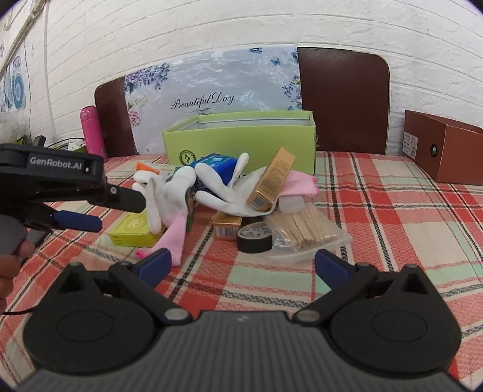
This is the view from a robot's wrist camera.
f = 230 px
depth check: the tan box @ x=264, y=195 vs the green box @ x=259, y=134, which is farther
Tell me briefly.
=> Looks like the green box.
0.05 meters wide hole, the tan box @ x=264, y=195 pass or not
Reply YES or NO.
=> YES
